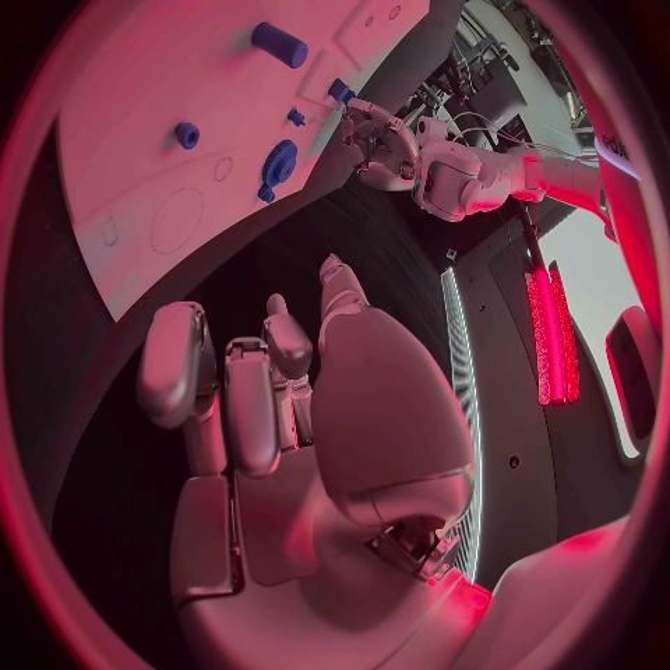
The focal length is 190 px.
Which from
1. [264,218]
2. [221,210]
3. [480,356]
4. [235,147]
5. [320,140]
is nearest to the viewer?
[235,147]

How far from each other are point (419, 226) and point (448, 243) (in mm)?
472

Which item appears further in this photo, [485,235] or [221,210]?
[485,235]

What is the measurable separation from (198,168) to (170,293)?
0.155 meters

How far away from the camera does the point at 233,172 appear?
163mm

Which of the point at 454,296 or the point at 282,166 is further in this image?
the point at 454,296

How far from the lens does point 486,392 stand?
1.103 meters

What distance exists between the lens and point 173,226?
134 millimetres

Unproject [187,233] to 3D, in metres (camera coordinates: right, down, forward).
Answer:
(-0.157, -0.089, 0.161)

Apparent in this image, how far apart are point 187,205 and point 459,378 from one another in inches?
71.06

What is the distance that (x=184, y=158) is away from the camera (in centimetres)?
9.6

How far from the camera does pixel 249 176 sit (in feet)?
0.632

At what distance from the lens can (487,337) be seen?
132.1cm

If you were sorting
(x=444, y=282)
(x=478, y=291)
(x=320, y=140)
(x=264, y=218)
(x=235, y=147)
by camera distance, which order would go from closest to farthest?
(x=235, y=147), (x=320, y=140), (x=264, y=218), (x=478, y=291), (x=444, y=282)

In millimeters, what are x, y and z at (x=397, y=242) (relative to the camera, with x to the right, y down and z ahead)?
(647, -715, 1668)

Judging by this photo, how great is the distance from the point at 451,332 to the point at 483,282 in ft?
2.049

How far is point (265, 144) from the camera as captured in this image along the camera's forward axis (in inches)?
6.77

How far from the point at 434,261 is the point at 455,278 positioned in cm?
40.0

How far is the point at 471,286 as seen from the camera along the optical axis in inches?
70.76

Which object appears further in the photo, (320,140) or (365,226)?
(365,226)

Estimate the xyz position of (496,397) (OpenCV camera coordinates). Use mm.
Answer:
(1204, 365, 1018)

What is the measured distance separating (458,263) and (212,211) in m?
2.946

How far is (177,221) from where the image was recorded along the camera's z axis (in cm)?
13.6
